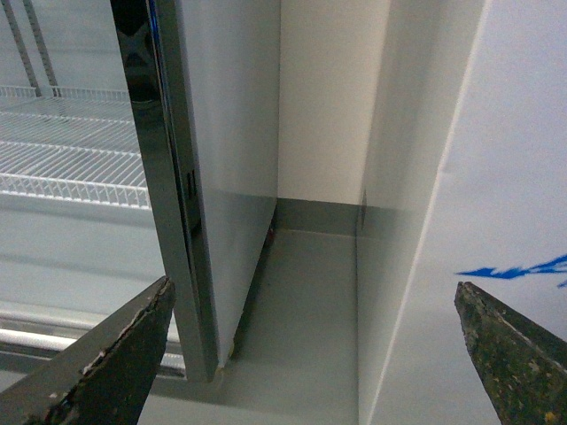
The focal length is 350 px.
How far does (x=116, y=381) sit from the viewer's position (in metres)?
0.071

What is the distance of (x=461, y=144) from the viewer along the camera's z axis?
0.228m

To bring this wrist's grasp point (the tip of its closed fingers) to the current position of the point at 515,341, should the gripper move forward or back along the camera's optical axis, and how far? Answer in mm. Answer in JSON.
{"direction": "back", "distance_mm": 25}

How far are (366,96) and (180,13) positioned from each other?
1.700 feet

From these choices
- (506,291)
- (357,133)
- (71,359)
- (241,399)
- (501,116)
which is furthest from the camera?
(357,133)

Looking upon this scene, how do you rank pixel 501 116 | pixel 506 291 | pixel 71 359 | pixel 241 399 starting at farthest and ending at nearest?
pixel 241 399 > pixel 506 291 > pixel 501 116 > pixel 71 359

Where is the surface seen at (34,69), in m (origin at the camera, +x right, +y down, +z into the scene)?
(-0.529, -0.314, 0.743)

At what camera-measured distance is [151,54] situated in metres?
0.251

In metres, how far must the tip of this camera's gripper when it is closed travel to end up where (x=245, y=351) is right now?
0.577

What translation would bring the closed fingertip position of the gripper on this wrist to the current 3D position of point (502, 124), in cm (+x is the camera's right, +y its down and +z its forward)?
(12.5, -7.8, 11.3)

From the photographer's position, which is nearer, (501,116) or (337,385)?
(501,116)

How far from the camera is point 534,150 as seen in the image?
0.714ft

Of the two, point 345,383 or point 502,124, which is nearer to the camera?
point 502,124

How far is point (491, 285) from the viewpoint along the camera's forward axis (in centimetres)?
27.6

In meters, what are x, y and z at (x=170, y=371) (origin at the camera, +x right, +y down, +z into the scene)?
(-0.161, 0.221, 0.504)

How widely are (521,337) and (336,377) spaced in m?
0.577

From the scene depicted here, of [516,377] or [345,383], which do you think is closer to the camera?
[516,377]

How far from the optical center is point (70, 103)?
2.504 ft

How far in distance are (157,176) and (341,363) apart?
47.8cm

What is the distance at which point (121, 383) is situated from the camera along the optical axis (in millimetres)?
73

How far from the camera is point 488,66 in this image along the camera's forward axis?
0.661 ft

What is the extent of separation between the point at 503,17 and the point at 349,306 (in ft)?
1.998

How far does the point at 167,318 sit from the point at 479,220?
0.231 m

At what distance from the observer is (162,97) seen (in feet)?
0.880

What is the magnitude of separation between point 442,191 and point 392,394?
25.3 centimetres

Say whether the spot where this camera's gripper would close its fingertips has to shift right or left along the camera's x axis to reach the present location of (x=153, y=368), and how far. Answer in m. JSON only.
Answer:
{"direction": "left", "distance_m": 0.041}

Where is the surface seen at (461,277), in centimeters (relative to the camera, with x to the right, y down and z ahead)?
(14.0, 4.7, 27.7)
